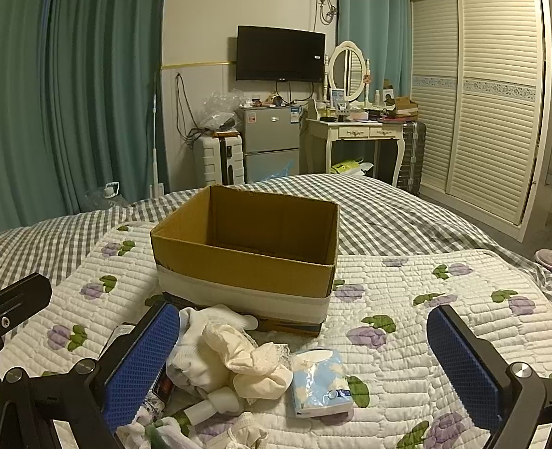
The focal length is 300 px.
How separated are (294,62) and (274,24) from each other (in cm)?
36.4

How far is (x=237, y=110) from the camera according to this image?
74.68 inches

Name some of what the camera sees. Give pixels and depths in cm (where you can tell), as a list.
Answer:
- bed [450,280]: 40.6 cm
- empty box [252,251]

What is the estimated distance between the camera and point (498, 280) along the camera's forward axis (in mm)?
349

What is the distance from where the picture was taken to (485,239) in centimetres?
48.1

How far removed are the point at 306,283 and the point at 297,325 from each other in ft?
0.22

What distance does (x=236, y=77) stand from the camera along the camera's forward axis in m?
2.00

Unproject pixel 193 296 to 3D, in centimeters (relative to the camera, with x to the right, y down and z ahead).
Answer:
(-10.3, 8.8, 35.1)

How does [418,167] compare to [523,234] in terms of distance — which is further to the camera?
[418,167]

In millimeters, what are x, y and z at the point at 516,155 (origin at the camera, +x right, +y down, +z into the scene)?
(1749, -501, 1620)

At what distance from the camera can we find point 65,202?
185.6 cm

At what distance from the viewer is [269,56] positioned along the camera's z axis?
199.1 cm

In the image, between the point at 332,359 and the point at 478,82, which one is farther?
the point at 478,82

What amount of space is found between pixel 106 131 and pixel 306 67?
163.0cm

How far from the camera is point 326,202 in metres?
0.46

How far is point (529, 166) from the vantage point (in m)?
1.53

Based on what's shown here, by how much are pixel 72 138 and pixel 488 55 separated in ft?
10.57
